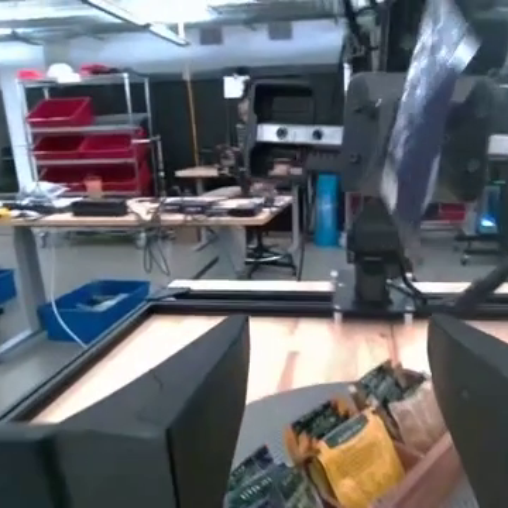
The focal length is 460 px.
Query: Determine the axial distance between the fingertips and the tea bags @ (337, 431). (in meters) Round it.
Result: 0.17 meters forward.
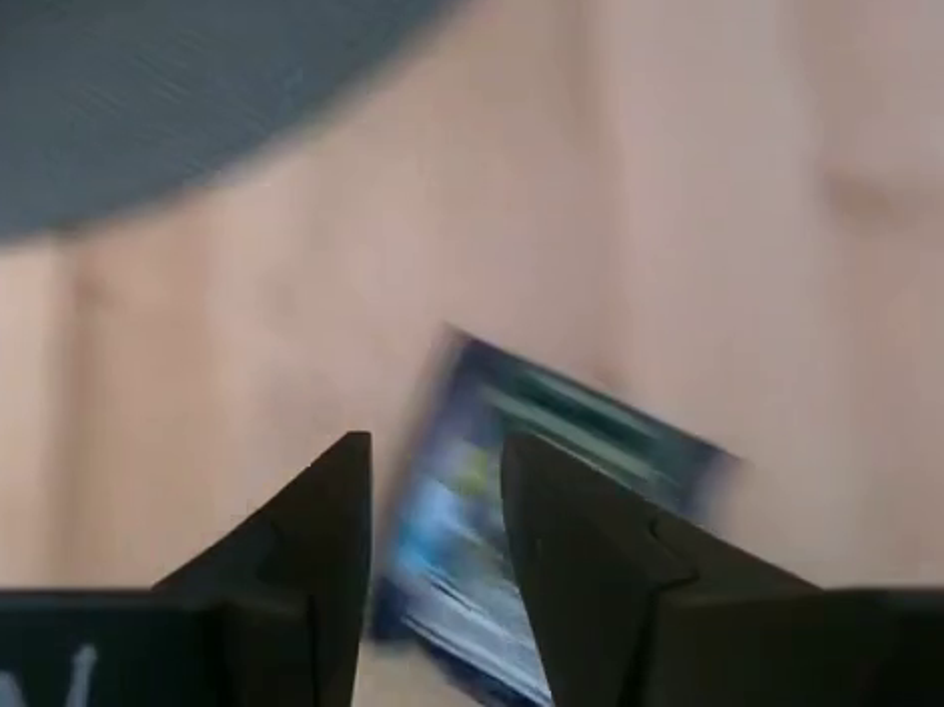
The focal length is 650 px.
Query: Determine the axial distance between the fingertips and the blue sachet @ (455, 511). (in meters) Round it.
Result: 0.02 meters forward.
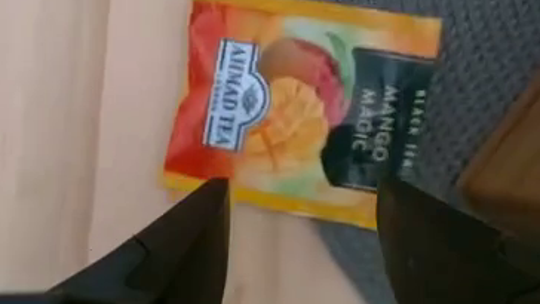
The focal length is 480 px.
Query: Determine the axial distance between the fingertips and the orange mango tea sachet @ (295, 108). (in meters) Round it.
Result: 0.04 meters forward.
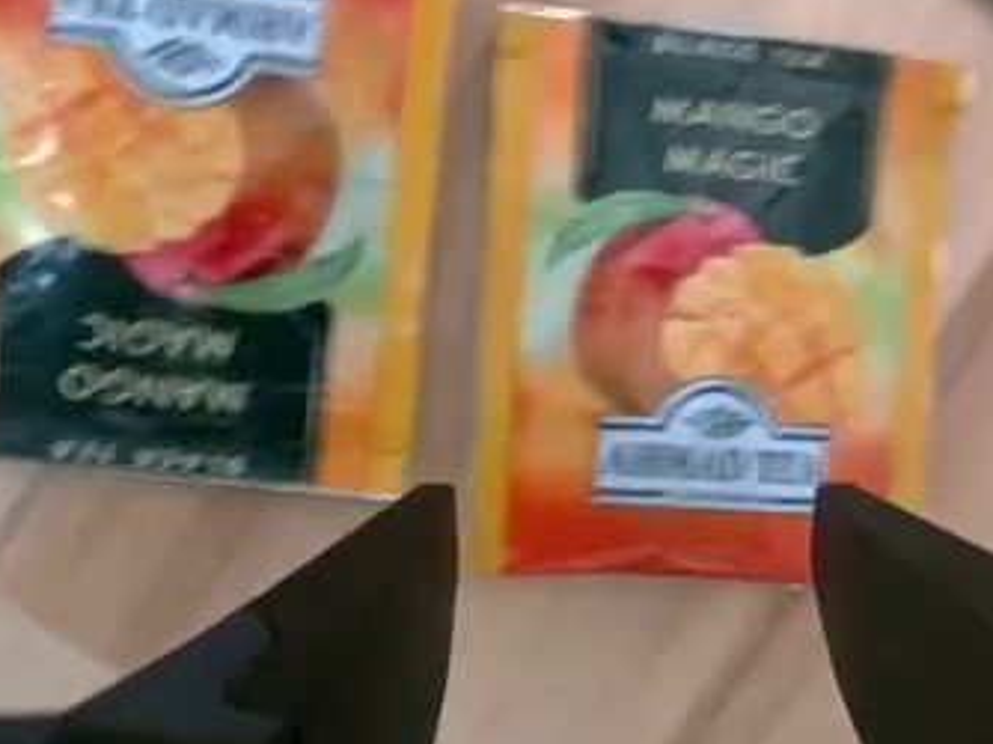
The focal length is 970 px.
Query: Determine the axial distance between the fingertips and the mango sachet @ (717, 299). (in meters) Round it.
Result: 0.03 meters forward.
